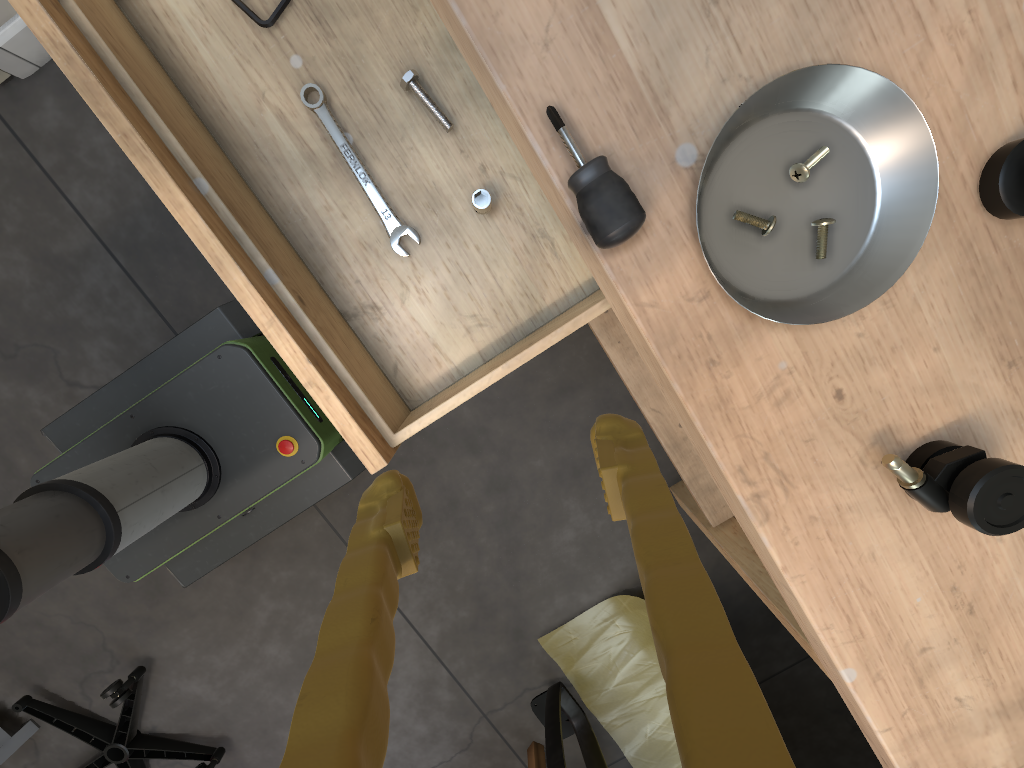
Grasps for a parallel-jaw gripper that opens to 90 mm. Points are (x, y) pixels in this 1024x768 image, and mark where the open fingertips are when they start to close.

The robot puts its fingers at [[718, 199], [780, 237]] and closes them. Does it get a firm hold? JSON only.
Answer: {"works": true}

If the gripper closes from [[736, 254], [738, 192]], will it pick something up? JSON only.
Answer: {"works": false, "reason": "slips"}

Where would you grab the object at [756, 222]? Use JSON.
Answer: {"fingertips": [[735, 258], [769, 187]]}

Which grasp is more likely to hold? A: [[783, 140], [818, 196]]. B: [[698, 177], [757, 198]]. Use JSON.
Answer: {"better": "A", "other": "misses"}

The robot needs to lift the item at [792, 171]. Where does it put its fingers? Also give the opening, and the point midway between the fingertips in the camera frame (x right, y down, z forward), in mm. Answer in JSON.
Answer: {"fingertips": [[795, 142], [818, 188]], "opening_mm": 34, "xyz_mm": [191, -141, 287]}

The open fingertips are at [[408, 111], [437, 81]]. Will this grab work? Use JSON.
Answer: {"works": true}

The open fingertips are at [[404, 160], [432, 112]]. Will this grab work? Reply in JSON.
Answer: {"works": false, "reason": "finger_hits_object"}

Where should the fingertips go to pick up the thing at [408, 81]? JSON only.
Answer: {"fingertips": [[419, 120], [443, 89]]}

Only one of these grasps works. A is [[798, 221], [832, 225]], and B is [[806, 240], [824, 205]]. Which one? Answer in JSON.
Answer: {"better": "A", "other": "slips"}

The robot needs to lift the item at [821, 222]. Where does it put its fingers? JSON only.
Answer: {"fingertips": [[789, 239], [836, 239]]}

